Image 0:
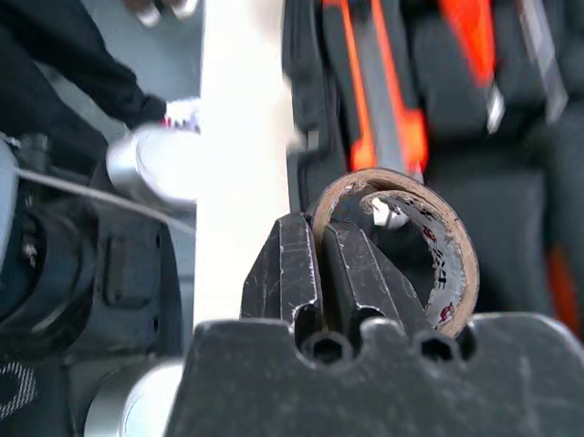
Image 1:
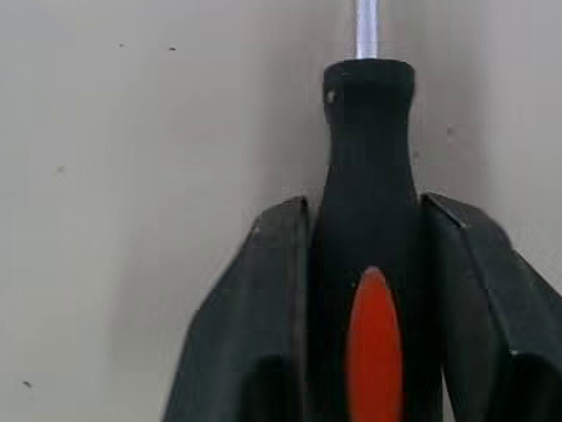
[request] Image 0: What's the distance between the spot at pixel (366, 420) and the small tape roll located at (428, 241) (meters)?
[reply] 0.072 m
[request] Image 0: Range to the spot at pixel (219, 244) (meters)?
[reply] 0.173 m
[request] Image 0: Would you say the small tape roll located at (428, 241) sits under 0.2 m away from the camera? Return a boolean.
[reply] true
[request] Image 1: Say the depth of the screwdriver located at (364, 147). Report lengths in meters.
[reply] 0.086 m
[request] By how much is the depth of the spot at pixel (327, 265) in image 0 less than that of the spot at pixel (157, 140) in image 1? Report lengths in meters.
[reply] 0.027 m
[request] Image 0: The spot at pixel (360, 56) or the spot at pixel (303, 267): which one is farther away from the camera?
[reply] the spot at pixel (360, 56)
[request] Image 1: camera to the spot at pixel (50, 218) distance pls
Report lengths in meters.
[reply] 0.102 m
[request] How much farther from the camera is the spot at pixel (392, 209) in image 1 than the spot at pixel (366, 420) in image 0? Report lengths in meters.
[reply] 0.045 m
